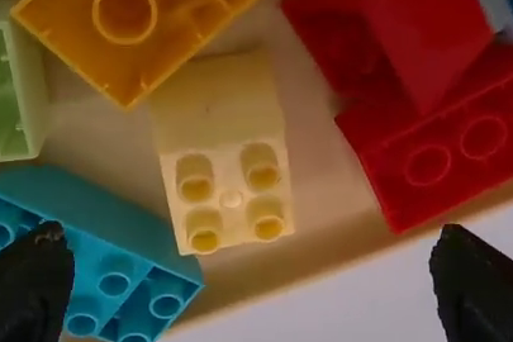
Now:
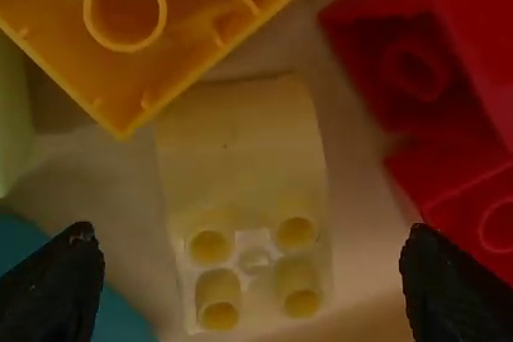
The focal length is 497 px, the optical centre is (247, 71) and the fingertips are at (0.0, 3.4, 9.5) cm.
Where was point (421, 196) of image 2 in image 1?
[359, 146]
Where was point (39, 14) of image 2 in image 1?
[58, 18]
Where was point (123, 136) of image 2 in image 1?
[127, 109]
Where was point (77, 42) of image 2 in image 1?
[88, 38]
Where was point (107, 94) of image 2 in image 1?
[113, 78]
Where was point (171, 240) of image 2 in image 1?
[165, 185]
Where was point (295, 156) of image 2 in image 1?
[261, 119]
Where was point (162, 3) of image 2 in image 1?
[154, 6]
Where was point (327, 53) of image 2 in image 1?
[288, 32]
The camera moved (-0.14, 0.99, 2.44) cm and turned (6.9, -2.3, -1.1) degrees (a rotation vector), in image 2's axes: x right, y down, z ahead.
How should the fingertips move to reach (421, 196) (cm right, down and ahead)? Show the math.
Match in image 1: (359, 146)
Lens distortion: small
Without the rotation = (359, 146) rotated by (-6.9, 2.3, 1.1) degrees = (381, 212)
Disparity in x = 381 − 421 = -40 px
Pixels from centre = 381 − 247 = 134 px
Depth = (focal length × move right − pixels from centre × move ahead) / disparity = (497 × (-0.14) − 134 × 2.44) / (-40) = (-69.58 − 326.96) / (-40) = -396.54 / (-40) = 9.9 cm
Right of the camera = (x − centre x) × depth / focal length = (421 − 247) × 9.9 / 497 = 3.5 cm
Down from the camera = (y − centre y) × depth / focal length = (196 − 71) × 9.9 / 497 = 2.5 cm
Offset = (right, down, depth) − fingertips = (3.5, 2.5, 9.9) − (0.0, 3.4, 9.5) = (3.5, -0.9, 0.4) cm
Would closing now pinch that exact spot? maybe
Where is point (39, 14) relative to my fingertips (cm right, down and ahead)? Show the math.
Match in image 1: (58, 18)
Lens distortion: small
Without the rotation = (58, 18) rotated by (-6.9, 2.3, 1.1) degrees = (82, 75)
Disparity in y = 75 − 14 = 61 px
Pixels from centre = 75 − 71 = 4 px
Depth = (focal length × move down − pixels from centre × move ahead) / disparity = (497 × 0.99 − 4 × 2.44) / 61 = (492.03 − 9.76) / 61 = 482.27 / 61 = 7.9 cm
Right of the camera = (x − centre x) × depth / focal length = (39 − 247) × 7.9 / 497 = -3.3 cm
Down from the camera = (y − centre y) × depth / focal length = (14 − 71) × 7.9 / 497 = -0.9 cm
Offset = (right, down, depth) − fingertips = (-3.3, -0.9, 7.9) − (0.0, 3.4, 9.5) = (-3.3, -4.3, -1.6) cm
Would closing now pinch that exact spot? no
